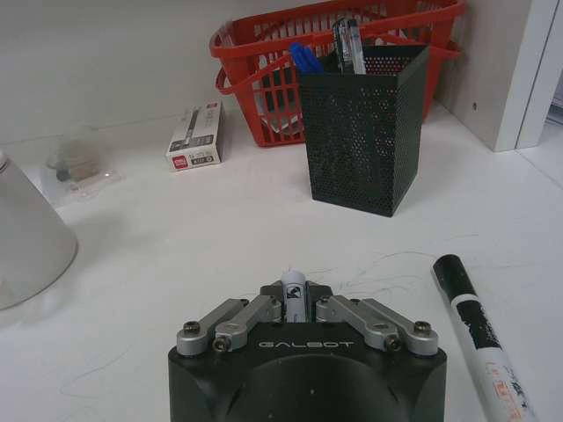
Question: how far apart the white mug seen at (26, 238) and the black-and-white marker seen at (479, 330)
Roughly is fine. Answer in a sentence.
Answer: The black-and-white marker seen at (479, 330) lies at a distance from the white mug seen at (26, 238) of about 30 cm.

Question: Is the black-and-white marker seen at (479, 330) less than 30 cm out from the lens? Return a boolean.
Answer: True

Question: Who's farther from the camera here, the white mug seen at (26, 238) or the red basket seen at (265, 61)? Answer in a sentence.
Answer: Of the white mug seen at (26, 238) and the red basket seen at (265, 61), the one with the larger depth is the red basket.

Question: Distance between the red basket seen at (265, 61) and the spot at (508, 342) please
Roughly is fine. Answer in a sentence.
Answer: The segment joining the red basket seen at (265, 61) and the spot at (508, 342) has a length of 29 cm.

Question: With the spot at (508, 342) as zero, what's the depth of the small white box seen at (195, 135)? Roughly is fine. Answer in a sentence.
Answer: Along the optical axis, the small white box seen at (195, 135) is offset behind the spot at (508, 342) by 22 cm.

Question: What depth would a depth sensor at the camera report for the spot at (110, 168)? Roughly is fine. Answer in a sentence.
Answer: The camera is separated from the spot at (110, 168) by 40 cm.

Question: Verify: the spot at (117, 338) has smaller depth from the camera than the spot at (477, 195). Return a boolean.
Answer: True

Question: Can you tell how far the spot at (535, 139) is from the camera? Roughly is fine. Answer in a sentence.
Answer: From the viewpoint of this photo, the spot at (535, 139) is 31 cm away.

